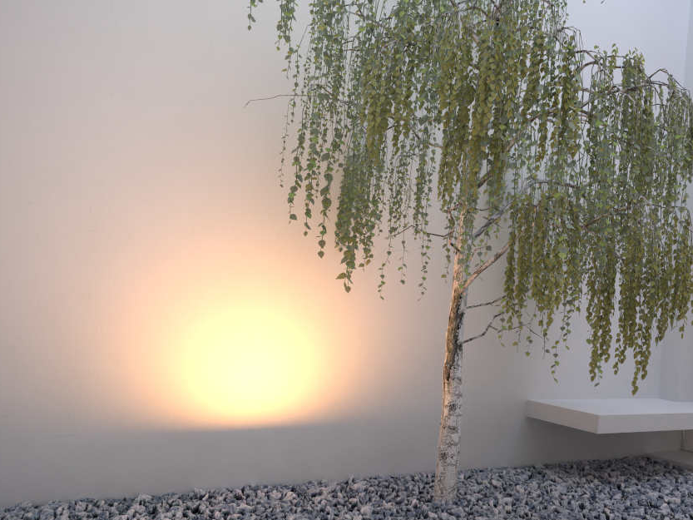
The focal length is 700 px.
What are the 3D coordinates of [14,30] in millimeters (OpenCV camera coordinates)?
(-1305, -915, 3365)

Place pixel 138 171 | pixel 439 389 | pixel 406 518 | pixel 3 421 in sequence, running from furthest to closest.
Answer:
1. pixel 439 389
2. pixel 138 171
3. pixel 3 421
4. pixel 406 518

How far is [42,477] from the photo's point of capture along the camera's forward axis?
3314 mm

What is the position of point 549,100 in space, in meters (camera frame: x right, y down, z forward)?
(0.70, -0.58, 2.47)

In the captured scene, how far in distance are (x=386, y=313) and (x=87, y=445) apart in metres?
1.47

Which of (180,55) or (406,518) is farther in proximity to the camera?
(180,55)

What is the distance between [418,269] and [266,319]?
856 millimetres

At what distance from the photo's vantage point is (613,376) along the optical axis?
444cm

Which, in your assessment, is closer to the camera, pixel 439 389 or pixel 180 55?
pixel 180 55

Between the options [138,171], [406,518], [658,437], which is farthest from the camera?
[658,437]

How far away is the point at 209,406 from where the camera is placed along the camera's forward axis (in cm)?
355

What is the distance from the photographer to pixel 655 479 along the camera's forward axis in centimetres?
377

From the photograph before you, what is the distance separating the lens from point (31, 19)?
11.1ft

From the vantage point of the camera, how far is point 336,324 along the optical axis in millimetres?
3782

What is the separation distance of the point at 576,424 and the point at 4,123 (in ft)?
9.87

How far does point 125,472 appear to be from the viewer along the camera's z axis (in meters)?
3.42

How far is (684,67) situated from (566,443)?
283 centimetres

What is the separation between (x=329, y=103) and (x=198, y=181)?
761mm

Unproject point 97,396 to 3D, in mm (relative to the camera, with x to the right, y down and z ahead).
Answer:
(-1034, 601, 3398)

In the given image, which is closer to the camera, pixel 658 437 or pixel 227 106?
pixel 227 106

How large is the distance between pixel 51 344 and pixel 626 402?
3173 mm

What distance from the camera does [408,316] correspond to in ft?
12.9

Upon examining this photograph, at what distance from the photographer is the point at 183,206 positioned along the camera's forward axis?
3.55 meters
